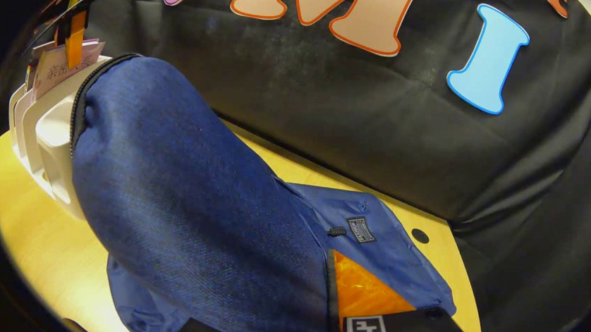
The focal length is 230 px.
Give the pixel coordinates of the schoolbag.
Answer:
(190, 204)

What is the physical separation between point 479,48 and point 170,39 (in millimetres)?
793

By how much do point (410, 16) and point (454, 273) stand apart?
2.183ft

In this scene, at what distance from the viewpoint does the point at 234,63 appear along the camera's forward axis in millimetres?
486

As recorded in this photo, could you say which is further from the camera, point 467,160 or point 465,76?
point 467,160

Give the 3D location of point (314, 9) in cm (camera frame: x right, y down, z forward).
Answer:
(2.7, -37.0, 36.8)

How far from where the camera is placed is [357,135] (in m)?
0.512

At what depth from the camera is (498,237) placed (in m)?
0.487

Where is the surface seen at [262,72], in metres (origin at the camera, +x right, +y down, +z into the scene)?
(-0.082, -0.244, 0.483)

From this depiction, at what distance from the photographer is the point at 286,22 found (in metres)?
0.399

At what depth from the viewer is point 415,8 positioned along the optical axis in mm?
313

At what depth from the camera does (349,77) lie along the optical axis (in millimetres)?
441

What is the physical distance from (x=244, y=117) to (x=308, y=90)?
7.49 inches

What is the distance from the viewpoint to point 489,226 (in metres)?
0.509

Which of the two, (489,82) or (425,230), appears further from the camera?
(425,230)

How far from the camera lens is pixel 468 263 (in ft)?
1.831

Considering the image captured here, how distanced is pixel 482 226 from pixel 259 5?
0.946 meters

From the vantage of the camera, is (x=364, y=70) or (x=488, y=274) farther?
(x=488, y=274)
